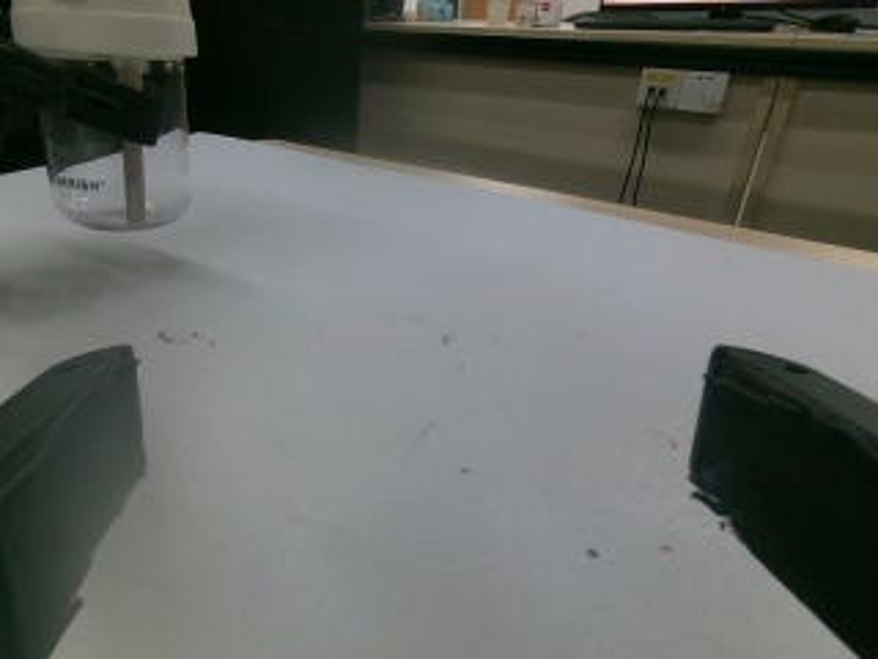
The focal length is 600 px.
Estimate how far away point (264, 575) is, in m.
0.165
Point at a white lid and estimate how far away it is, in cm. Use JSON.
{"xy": [72, 28], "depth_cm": 25.6}
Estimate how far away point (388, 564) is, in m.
0.168
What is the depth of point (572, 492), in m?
0.191
